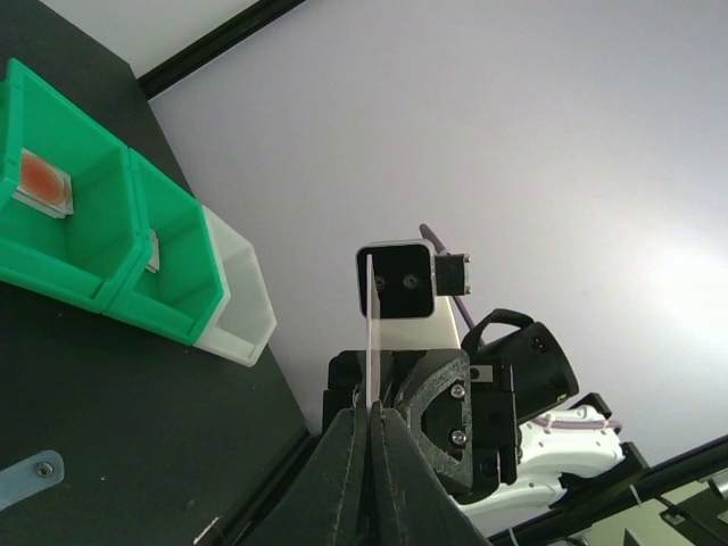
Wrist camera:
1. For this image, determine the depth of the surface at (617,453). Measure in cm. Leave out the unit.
44.1
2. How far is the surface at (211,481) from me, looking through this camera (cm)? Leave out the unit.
45.0
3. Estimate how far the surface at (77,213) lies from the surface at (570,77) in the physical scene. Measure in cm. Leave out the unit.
74.8
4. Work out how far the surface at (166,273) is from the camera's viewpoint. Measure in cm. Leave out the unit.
53.0
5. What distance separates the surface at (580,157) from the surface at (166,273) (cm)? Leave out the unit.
65.8
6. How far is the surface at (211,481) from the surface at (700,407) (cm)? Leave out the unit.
73.9
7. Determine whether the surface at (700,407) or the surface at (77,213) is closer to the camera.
surface at (77,213)
